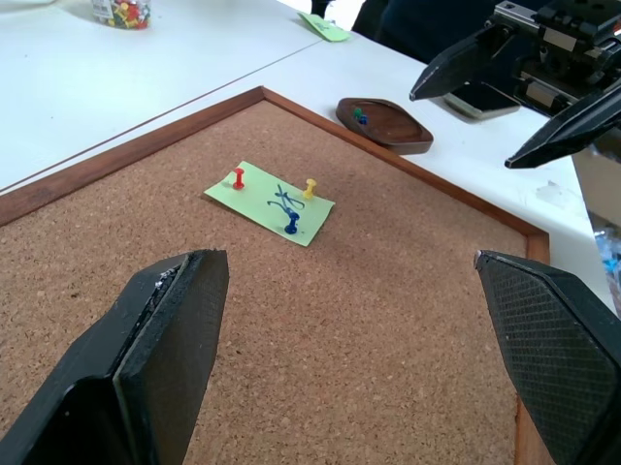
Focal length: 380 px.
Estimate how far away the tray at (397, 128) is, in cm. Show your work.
Real size ≈ 10.7 cm
Opposite edges: (340, 100), (430, 145)
Apparent size = √((430 − 340)² + (145 − 100)²) = 101 px
Distance from the camera = focal length × real size ÷ apparent size = 380 × 10.7 ÷ 101 = 40.3 cm
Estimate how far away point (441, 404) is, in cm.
18.2
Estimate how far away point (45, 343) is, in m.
0.155
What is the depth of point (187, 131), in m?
0.294
